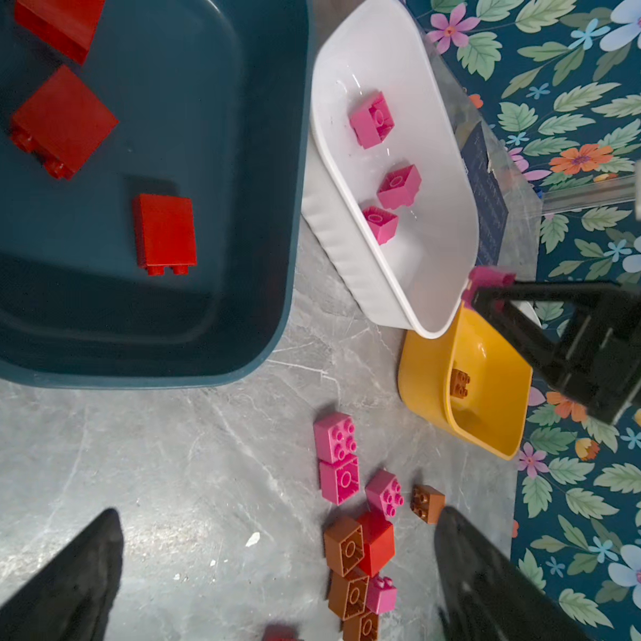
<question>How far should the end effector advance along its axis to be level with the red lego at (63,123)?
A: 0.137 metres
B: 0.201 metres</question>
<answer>A</answer>
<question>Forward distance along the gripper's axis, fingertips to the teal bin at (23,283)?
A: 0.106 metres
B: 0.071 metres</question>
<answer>A</answer>
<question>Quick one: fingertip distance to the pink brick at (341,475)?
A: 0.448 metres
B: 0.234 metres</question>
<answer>B</answer>
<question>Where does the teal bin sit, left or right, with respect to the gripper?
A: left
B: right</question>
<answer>A</answer>
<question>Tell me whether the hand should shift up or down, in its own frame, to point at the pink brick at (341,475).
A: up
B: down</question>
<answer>B</answer>
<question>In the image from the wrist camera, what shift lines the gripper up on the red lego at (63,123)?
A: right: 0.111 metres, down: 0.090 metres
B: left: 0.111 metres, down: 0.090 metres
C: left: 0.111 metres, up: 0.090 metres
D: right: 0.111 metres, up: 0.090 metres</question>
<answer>C</answer>
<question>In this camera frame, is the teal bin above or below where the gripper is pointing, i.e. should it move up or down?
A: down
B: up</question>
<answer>B</answer>
